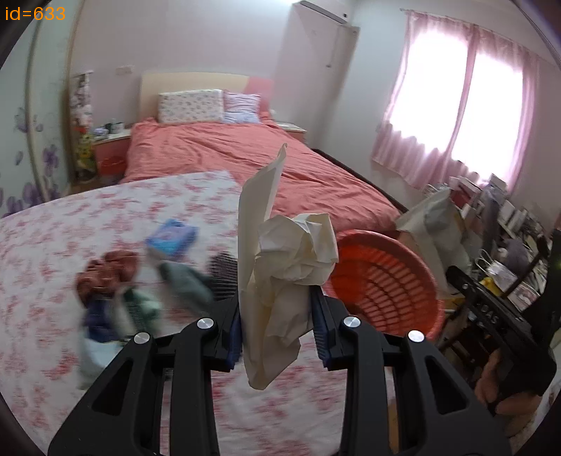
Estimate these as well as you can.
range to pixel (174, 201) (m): 0.384
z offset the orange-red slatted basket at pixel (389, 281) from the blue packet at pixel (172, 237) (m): 0.185
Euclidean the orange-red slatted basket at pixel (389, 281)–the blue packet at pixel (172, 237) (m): 0.476
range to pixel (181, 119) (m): 1.725
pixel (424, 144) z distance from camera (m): 1.851
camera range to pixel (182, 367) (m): 0.051
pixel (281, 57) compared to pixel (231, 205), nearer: pixel (231, 205)
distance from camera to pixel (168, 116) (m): 1.650
